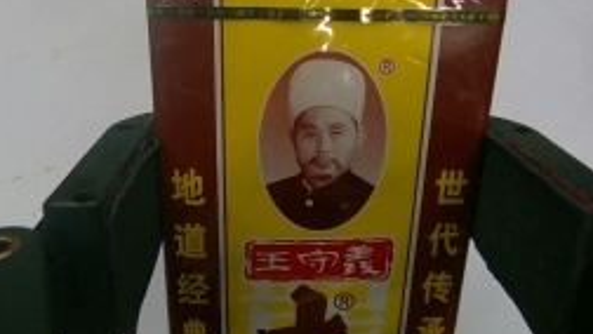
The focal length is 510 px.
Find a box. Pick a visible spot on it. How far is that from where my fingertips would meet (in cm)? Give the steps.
Where the fingertips would meet: pixel (309, 154), depth: about 11.4 cm
Box: pixel (323, 74), depth: about 8.0 cm
Ahead = object depth - fingertip depth = 8.0 - 11.4 = -3.4 cm
Right of the fingertips: about -0.1 cm
Down from the fingertips: about -1.5 cm
Distance = sqrt(ahead^2 + right^2 + down^2) = sqrt((-3.4)^2 + (-0.1)^2 + (-1.5)^2) = 3.7 cm
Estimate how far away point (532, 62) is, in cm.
23.4
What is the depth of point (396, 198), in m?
0.086
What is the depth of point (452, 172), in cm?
8.5
